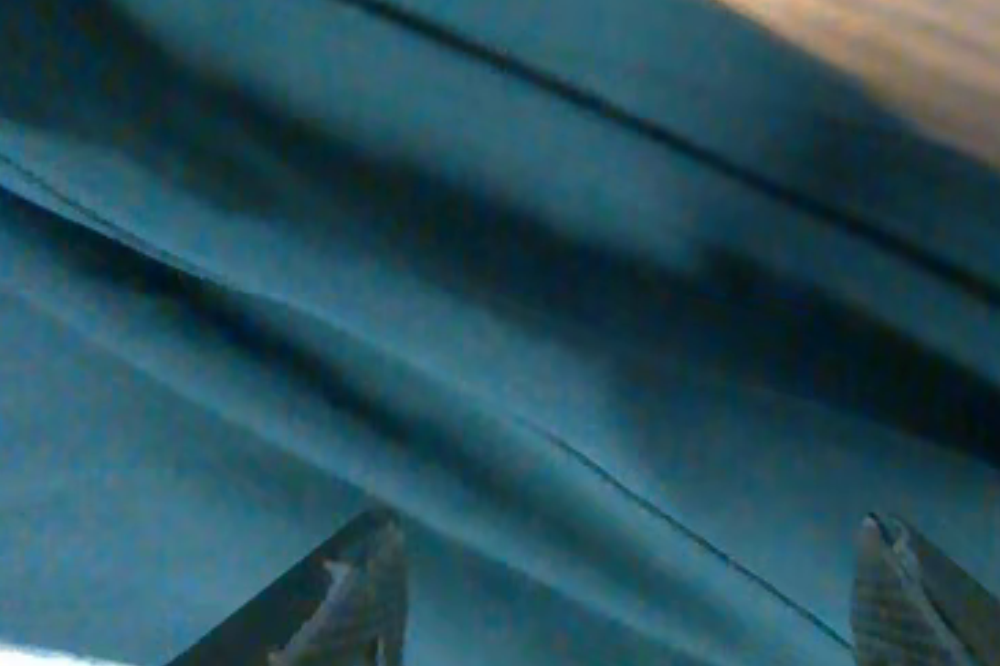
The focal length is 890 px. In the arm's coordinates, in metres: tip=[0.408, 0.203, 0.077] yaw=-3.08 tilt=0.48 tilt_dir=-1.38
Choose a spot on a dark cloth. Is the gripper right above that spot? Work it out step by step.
Dark cloth: at (258, 250)
Spot straight below the gripper: (659, 450)
Error right in the image ≈ -0.085 m
Error up in the image ≈ 0.039 m
Image right, in the arm's axes = (cos(yaw), sin(yaw)) = (cos(-3.08), sin(-3.08)) = (-0.998, -0.062)
Image up, in the arm's axes = (-sin(yaw), cos(yaw)) = (0.062, -0.998)
Move = error right × image right + error up × image up = -0.085 × (-0.998, -0.062) + 0.039 × (0.062, -0.998) = (0.087, -0.034) m
Goal = tip + move = (0.408, 0.203) + (0.087, -0.034) = (0.495, 0.169) m
Length of the move = √(0.087² + (-0.034)²) = 0.093 m
Lined up (within 0.02 m)? 0.093 ≥ 0.02, so no
